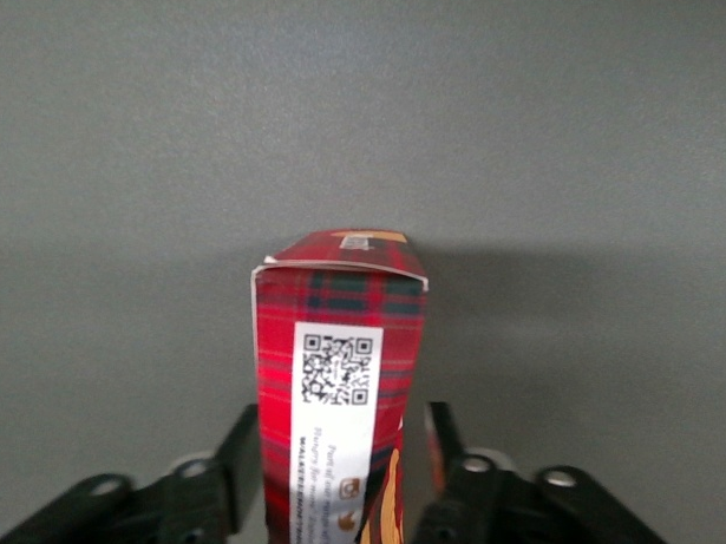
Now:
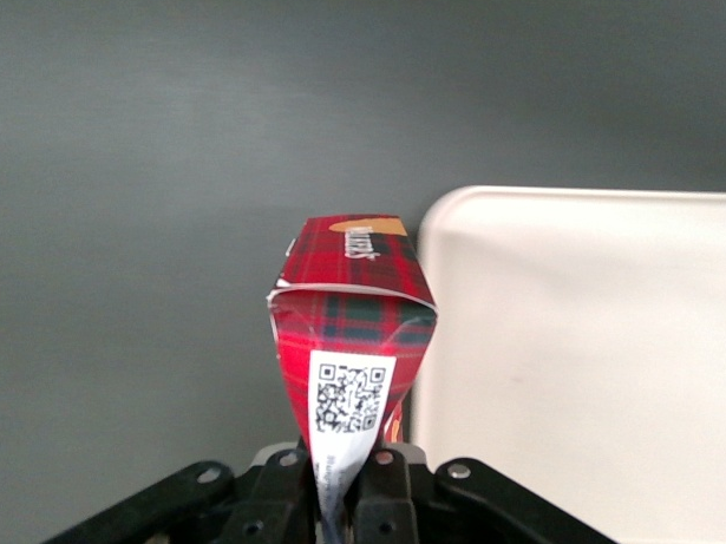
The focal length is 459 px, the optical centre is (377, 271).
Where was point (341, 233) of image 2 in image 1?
moved
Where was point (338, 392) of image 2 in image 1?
moved
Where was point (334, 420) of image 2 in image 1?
moved
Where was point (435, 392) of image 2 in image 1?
out of view
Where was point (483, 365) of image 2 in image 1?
out of view
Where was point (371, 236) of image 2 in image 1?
moved
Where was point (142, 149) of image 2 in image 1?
[588, 73]
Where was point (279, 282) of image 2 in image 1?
moved
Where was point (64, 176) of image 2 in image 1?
[471, 128]
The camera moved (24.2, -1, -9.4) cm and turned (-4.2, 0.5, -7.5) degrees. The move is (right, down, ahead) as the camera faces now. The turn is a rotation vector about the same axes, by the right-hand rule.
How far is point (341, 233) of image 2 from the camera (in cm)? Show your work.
Match in image 1: it moved, so can't triangulate
Estimated depth ≈ 14.3 cm
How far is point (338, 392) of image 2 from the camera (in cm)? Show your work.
Match in image 1: it moved, so can't triangulate
Estimated depth ≈ 10.4 cm
